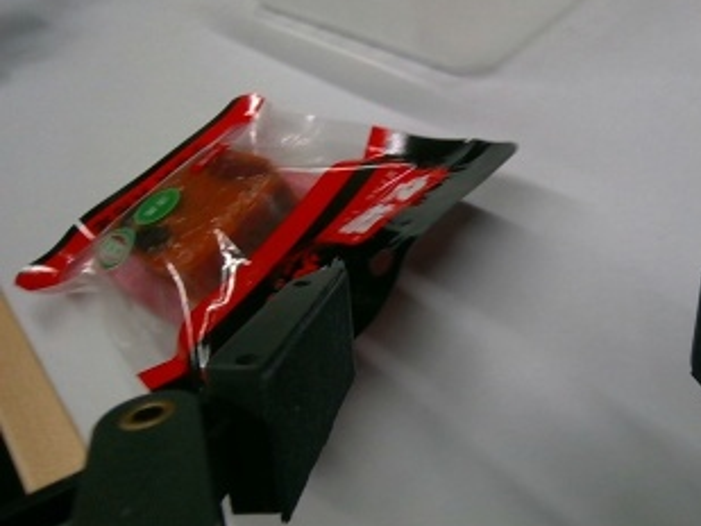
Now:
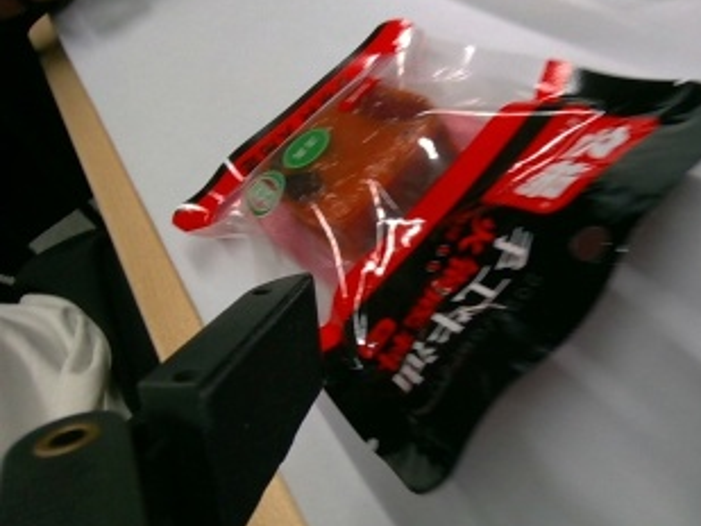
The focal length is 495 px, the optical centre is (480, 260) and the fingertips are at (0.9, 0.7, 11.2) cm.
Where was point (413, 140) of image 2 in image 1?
[256, 194]
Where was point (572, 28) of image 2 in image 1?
[406, 101]
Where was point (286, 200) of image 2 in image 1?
[136, 253]
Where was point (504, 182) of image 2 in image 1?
[334, 225]
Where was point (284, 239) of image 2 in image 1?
[134, 288]
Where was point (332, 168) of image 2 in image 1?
[181, 222]
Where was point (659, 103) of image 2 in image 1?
[450, 156]
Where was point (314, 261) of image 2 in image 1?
[162, 305]
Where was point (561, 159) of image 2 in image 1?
[377, 204]
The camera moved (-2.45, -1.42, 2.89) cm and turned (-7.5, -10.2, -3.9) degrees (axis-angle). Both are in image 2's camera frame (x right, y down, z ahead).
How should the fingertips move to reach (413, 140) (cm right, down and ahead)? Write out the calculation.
In image 1: (256, 194)
Lens distortion: small
With the camera's turn undone = (256, 194) rotated by (7.5, 10.2, 3.9) degrees = (358, 121)
Shift in x = 358 - 413 = -55 px
Pixels from centre = 358 - 480 = -122 px
Depth = (focal length * move right - pixels from centre * move ahead) / shift = (495 * (-2.45) - (-122) * 2.89) / (-55) = (-1212.75 - (-352.58)) / (-55) = -860.17 / (-55) = 15.6 cm
Right of the camera = (x - centre x) * depth / focal length = (413 - 480) * 15.6 / 495 = -2.1 cm
Down from the camera = (y - centre y) * depth / focal length = (140 - 260) * 15.6 / 495 = -3.8 cm
Offset = (right, down, depth) - fingertips = (-2.1, -3.8, 15.6) - (0.9, 0.7, 11.2) = (-3.0, -4.5, 4.4) cm
If I closed now, would that point be between the fingertips? no
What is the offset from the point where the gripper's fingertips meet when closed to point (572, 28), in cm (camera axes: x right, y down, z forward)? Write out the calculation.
In image 1: (406, 101)
Lens distortion: small
With the camera's turn undone = (406, 101) rotated by (7.5, 10.2, 3.9) degrees = (507, 26)
Shift in x = 507 - 572 = -65 px
Pixels from centre = 507 - 480 = 27 px
Depth = (focal length * move right - pixels from centre * move ahead) / shift = (495 * (-2.45) - 27 * 2.89) / (-65) = (-1212.75 - 78.03) / (-65) = -1290.78 / (-65) = 19.9 cm
Right of the camera = (x - centre x) * depth / focal length = (572 - 480) * 19.9 / 495 = 3.7 cm
Down from the camera = (y - centre y) * depth / focal length = (28 - 260) * 19.9 / 495 = -9.3 cm
Offset = (right, down, depth) - fingertips = (3.7, -9.3, 19.9) - (0.9, 0.7, 11.2) = (2.8, -10.0, 8.7) cm
If I closed now, would that point be between the fingertips? no
